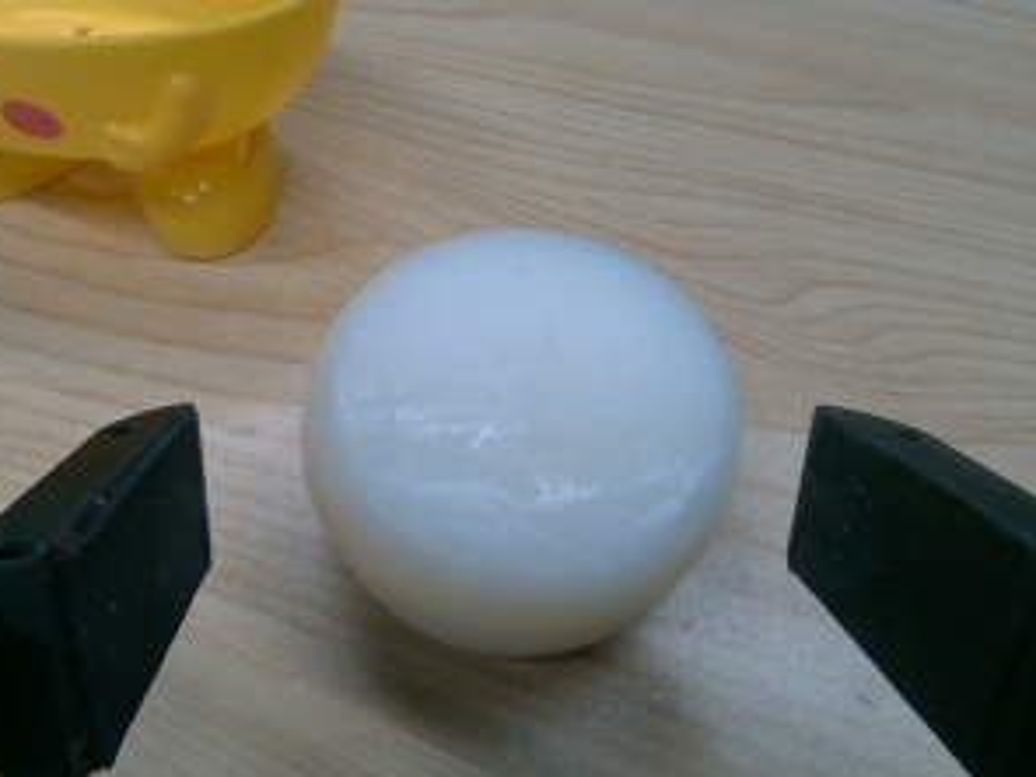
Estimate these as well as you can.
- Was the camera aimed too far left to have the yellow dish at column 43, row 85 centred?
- no
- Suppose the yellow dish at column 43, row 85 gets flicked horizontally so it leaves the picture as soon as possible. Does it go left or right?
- left
